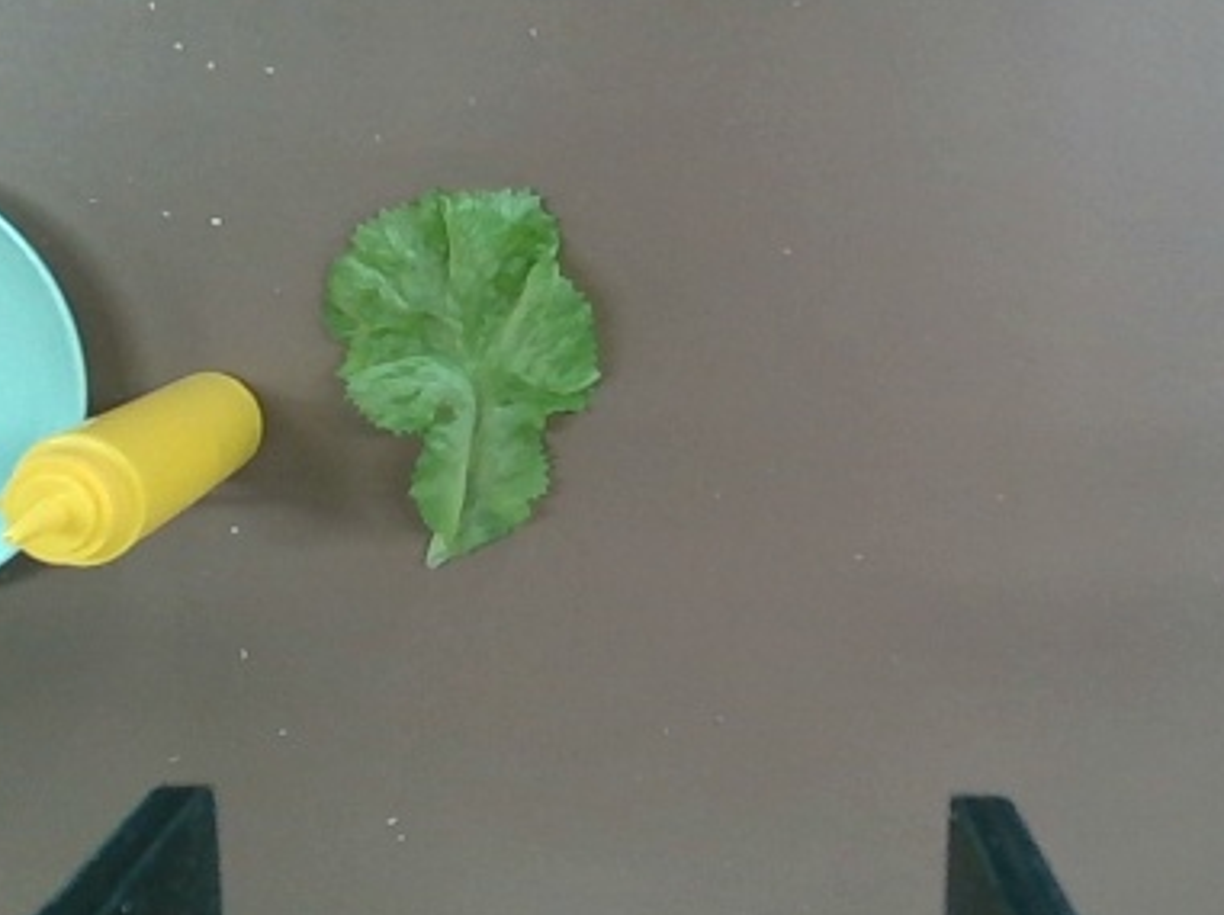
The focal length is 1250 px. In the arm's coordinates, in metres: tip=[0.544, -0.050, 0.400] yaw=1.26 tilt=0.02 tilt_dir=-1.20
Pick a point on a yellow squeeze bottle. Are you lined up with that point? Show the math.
Yellow squeeze bottle: at (136, 463)
Spot straight below the gripper: (660, 387)
Error right in the image ~ -0.182 m
Error up in the image ~ -0.005 m
Image right, in the arm's axes = (cos(yaw), sin(yaw)) = (cos(1.26), sin(1.26)) = (0.306, 0.952)
Image up, in the arm's axes = (-sin(yaw), cos(yaw)) = (-0.952, 0.306)
Move = error right * image right + error up * image up = -0.182 * (0.306, 0.952) + (-0.005) * (-0.952, 0.306) = (-0.051, -0.175) m
Goal = tip + move = (0.544, -0.050) + (-0.051, -0.175) = (0.493, -0.225) m
Length of the move = sqrt((-0.051)**2 + (-0.175)**2) = 0.182 m
Lined up (within 0.02 m)? 0.182 >= 0.02, so no
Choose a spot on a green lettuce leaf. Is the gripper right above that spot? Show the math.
Green lettuce leaf: at (457, 316)
Spot straight below the gripper: (660, 387)
Error right in the image ~ -0.088 m
Error up in the image ~ 0.035 m
Image right, in the arm's axes = (cos(yaw), sin(yaw)) = (cos(1.26), sin(1.26)) = (0.306, 0.952)
Image up, in the arm's axes = (-sin(yaw), cos(yaw)) = (-0.952, 0.306)
Move = error right * image right + error up * image up = -0.088 * (0.306, 0.952) + 0.035 * (-0.952, 0.306) = (-0.060, -0.073) m
Goal = tip + move = (0.544, -0.050) + (-0.060, -0.073) = (0.484, -0.123) m
Length of the move = sqrt((-0.060)**2 + (-0.073)**2) = 0.094 m
Lined up (within 0.02 m)? 0.094 >= 0.02, so no
